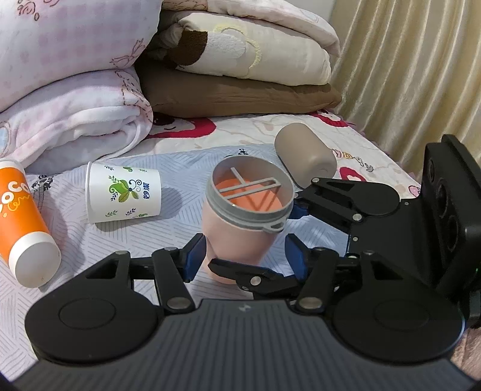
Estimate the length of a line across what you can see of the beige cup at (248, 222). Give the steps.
Real span ≈ 5.3 cm
Edge pixels: (204, 204), (276, 235)
Span in pixels = √((276 - 204)² + (235 - 204)²) = 78 px
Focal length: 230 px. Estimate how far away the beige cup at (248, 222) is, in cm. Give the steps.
Distance = focal length × real span / span in pixels = 230 × 5.3 / 78 = 15.6 cm
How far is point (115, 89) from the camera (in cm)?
27.4
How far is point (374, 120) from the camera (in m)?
0.953
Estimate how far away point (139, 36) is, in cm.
25.1
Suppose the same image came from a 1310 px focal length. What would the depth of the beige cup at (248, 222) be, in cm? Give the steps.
Distance = focal length × real span / span in pixels = 1310 × 5.3 / 78 = 89.0 cm
